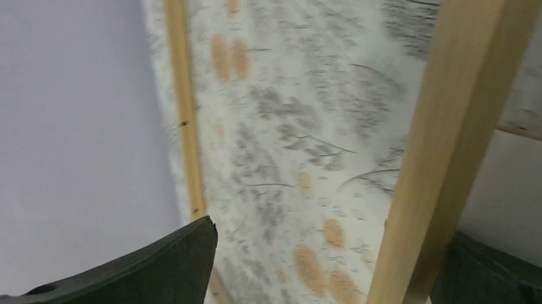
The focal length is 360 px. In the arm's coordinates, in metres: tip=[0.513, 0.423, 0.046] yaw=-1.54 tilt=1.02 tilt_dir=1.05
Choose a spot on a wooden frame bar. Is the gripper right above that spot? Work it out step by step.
Wooden frame bar: pixel (489, 13)
Going straight down, the gripper lands at: (381, 199)
Gap right in the picture ≈ 0.048 m
Gap up in the picture ≈ 0.080 m
Picture right, in the arm's axes = (cos(yaw), sin(yaw)) = (cos(-1.54), sin(-1.54)) = (0.031, -1.000)
Picture up, in the arm's axes = (-sin(yaw), cos(yaw)) = (1.000, 0.031)
Move = gap right · picture right + gap up · picture up = 0.048 · (0.031, -1.000) + 0.080 · (1.000, 0.031) = (0.081, -0.046) m
Goal = tip + move = (0.513, 0.423) + (0.081, -0.046) = (0.594, 0.377) m
Distance to move = √(0.081² + (-0.046)²) = 0.093 m
Lined up (within 0.02 m)? 0.093 ≥ 0.02, so no
